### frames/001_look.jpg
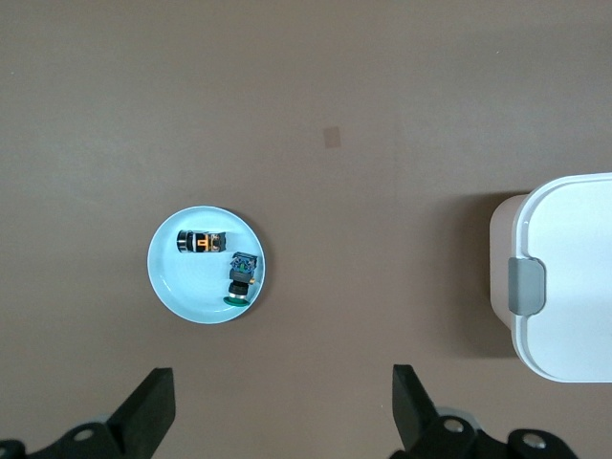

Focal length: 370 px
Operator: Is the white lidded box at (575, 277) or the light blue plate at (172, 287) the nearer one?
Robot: The white lidded box.
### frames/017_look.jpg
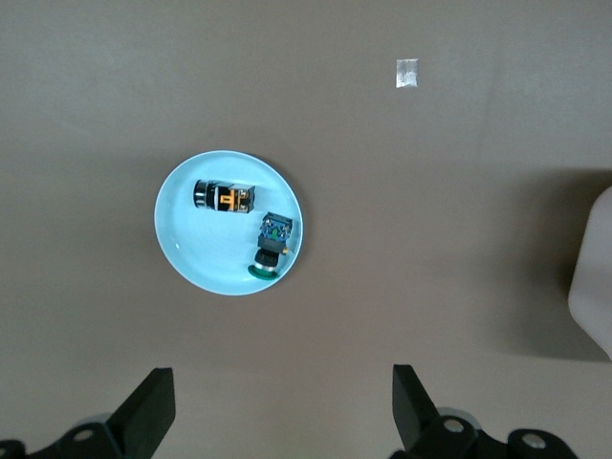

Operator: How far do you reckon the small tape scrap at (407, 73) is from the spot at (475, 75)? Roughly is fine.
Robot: 74 millimetres.
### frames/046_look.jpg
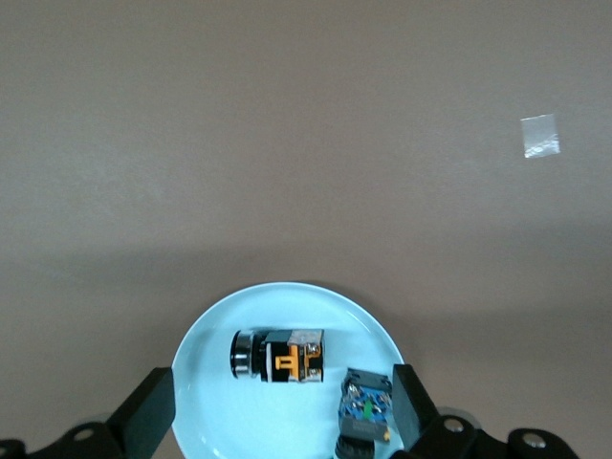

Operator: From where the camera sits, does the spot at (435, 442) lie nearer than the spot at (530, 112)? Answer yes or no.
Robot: Yes.
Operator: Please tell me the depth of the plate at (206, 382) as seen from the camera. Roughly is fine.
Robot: 295 millimetres.
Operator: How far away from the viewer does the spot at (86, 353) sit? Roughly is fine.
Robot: 307 millimetres.
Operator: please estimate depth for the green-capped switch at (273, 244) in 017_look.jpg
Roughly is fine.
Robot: 446 millimetres.
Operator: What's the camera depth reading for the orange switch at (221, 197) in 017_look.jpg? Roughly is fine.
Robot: 427 millimetres.
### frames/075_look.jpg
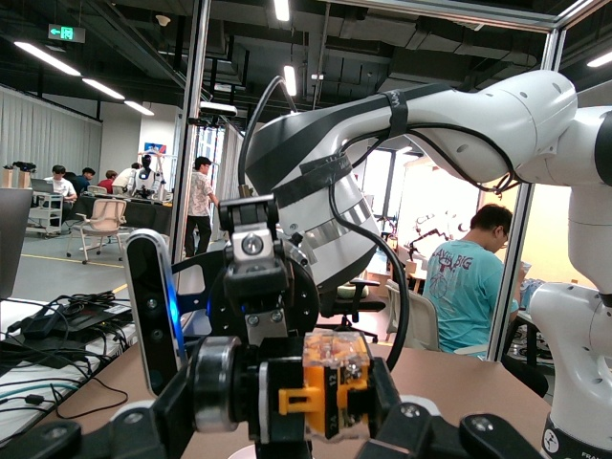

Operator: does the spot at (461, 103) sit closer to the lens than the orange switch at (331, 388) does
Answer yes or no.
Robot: No.
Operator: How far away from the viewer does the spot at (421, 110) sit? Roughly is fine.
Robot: 399 millimetres.
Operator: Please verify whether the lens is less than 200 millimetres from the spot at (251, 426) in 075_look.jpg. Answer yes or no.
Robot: Yes.
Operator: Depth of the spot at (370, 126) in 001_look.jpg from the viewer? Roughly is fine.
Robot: 549 millimetres.
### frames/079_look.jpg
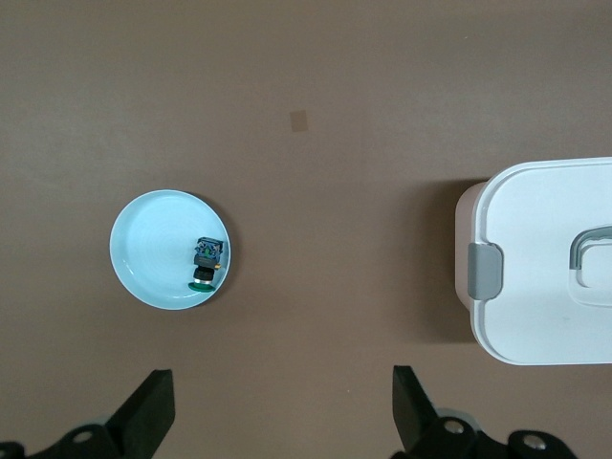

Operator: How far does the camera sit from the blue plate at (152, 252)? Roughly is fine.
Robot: 573 millimetres.
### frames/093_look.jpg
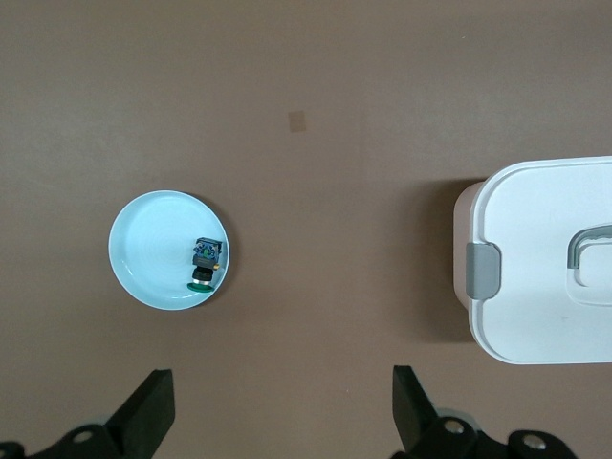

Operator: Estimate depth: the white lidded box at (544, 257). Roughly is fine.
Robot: 411 millimetres.
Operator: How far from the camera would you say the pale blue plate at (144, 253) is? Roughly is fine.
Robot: 574 millimetres.
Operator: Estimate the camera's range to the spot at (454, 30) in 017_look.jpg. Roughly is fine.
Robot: 394 millimetres.
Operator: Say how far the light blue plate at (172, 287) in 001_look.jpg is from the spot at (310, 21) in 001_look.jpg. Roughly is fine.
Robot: 456 millimetres.
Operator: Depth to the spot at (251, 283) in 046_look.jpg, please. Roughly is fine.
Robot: 294 millimetres.
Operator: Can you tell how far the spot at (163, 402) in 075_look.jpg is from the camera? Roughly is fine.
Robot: 123 millimetres.
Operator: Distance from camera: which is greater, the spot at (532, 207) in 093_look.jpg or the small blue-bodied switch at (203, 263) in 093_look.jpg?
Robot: The small blue-bodied switch at (203, 263) in 093_look.jpg.
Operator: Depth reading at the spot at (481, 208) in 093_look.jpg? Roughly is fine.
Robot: 410 millimetres.
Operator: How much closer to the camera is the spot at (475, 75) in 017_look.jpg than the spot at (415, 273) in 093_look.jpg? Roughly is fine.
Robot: 168 millimetres.
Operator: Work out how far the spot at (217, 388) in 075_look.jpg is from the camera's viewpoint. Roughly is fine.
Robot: 128 millimetres.
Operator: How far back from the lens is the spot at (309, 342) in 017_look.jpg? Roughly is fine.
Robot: 518 millimetres.
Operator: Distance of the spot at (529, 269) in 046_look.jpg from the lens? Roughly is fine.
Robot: 278 millimetres.
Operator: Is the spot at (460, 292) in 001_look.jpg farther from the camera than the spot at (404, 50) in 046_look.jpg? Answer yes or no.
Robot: Yes.
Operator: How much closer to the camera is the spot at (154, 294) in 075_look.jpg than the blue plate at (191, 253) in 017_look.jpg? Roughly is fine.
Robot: 242 millimetres.
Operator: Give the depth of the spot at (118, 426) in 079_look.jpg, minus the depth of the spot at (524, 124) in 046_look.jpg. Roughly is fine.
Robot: -159 millimetres.
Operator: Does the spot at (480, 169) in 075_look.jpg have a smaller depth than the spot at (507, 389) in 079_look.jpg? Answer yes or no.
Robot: Yes.
